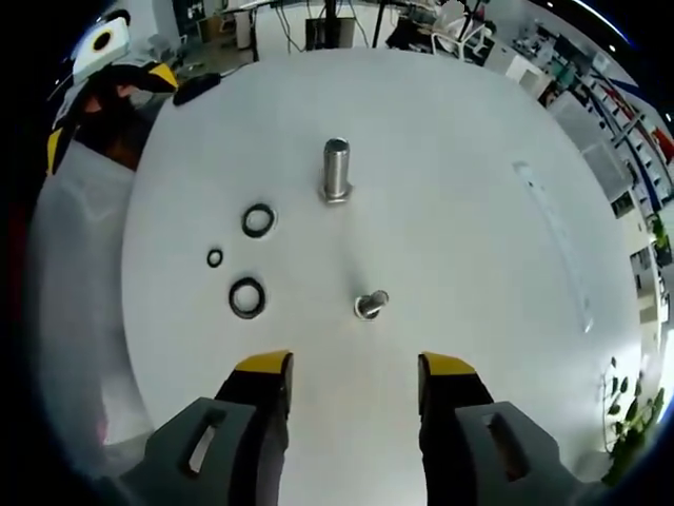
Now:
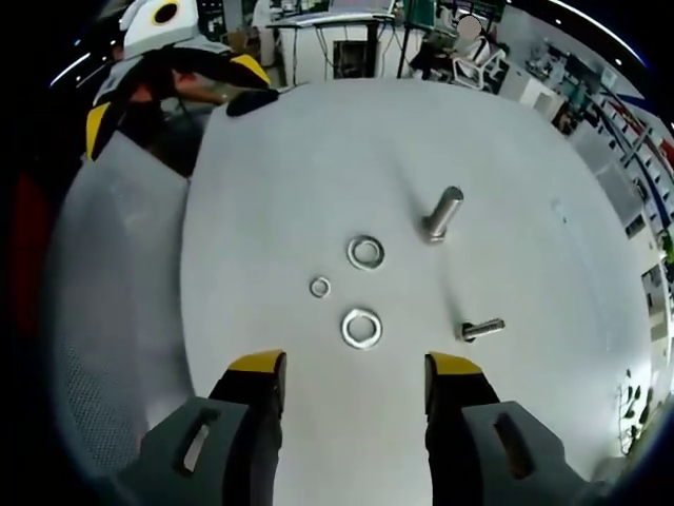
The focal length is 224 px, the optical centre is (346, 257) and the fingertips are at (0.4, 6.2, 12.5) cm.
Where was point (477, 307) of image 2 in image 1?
[381, 277]
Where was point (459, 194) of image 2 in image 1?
[342, 144]
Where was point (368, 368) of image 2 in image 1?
[255, 338]
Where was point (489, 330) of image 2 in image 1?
[378, 304]
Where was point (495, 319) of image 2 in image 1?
[377, 291]
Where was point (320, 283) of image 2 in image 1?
[216, 254]
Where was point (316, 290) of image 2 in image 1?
[213, 261]
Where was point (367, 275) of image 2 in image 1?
[256, 244]
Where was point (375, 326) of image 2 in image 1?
[261, 295]
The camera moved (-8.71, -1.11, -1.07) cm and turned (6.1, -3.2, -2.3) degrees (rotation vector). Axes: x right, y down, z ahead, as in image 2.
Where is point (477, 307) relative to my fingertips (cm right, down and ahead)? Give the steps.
In image 1: (381, 277)
Lens distortion: too large to triangulate
Estimated depth ~ 19.2 cm
Right of the camera ~ 13.1 cm
Down from the camera ~ 4.9 cm
Offset = (right, down, depth) - fingertips = (13.1, 4.9, 19.2) - (0.4, 6.2, 12.5) = (12.7, -1.3, 6.7) cm
Between the fingers? no
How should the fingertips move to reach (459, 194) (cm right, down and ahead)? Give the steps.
In image 1: (342, 144)
Lens distortion: too large to triangulate
Estimated depth ~ 16.5 cm
Right of the camera ~ 9.5 cm
Down from the camera ~ -5.3 cm
Offset = (right, down, depth) - fingertips = (9.5, -5.3, 16.5) - (0.4, 6.2, 12.5) = (9.1, -11.5, 4.0) cm
Between the fingers? no
